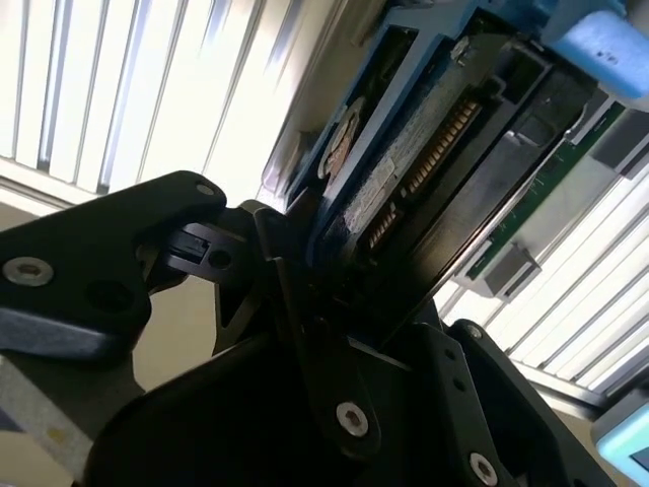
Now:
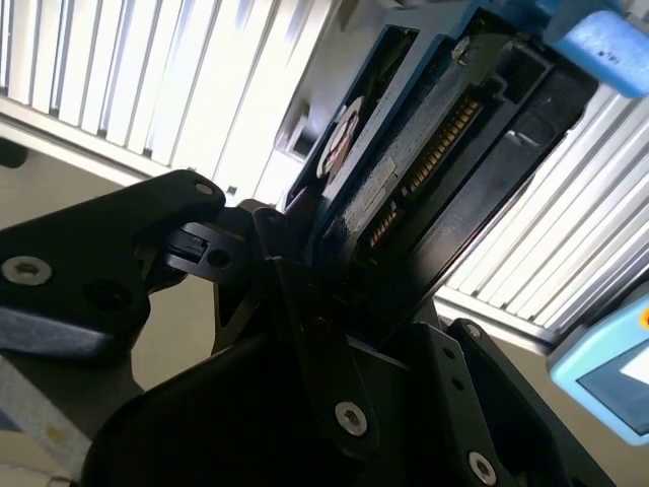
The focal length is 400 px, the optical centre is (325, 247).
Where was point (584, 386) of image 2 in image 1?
[639, 461]
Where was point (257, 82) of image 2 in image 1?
[237, 108]
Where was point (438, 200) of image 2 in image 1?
moved
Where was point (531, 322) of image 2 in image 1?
[573, 383]
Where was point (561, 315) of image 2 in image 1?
[608, 376]
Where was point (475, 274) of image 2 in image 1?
[506, 332]
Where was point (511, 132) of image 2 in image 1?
moved
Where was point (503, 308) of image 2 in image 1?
[540, 369]
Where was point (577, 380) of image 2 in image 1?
[631, 456]
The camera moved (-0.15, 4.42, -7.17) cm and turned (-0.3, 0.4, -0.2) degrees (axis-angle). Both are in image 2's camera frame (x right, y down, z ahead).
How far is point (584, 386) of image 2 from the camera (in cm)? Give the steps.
Same point in image 1: (639, 461)
Lens distortion: small
Without the rotation = (639, 461) rotated by (0.3, -0.4, 0.2) degrees = (633, 458)
Parallax in y = 458 - 386 = 72 px
Pixels from centre = 458 - 247 = 211 px
Depth = (focal length * move down - pixels from centre * move ahead) / parallax = (400 * 4.42 - 211 * (-7.17)) / 72 = (1768 - (-1512.87)) / 72 = 3280.87 / 72 = 45.6 cm
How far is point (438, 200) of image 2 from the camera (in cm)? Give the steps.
Same point in image 1: it moved, so can't triangulate
Estimated depth ≈ 9.3 cm
